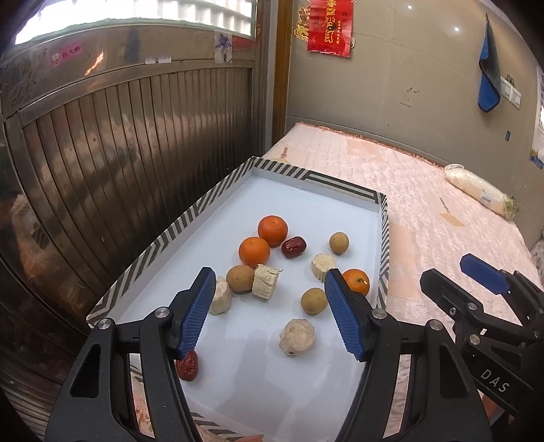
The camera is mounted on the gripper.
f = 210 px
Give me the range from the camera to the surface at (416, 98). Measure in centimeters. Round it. 54 cm
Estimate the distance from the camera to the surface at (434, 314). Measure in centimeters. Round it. 17 cm
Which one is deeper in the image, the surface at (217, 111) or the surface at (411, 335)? the surface at (217, 111)
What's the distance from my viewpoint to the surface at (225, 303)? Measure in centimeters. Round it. 17 cm
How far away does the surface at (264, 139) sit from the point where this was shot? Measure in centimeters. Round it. 76 cm
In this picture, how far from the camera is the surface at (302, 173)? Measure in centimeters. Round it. 32 cm
